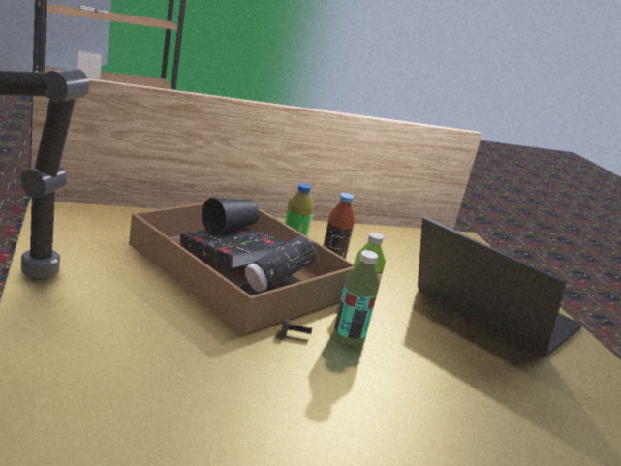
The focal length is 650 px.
Could you estimate how far the jar at [280, 264] is from the camera?

4.3 feet

Could you estimate how far the spot at [293, 286] is from the camera?

4.1 feet

Could you estimate how far the laptop at [493, 289] is from the camera?

4.4 feet

Could you estimate how far the cup at [234, 213] is from the camera?

4.7 feet

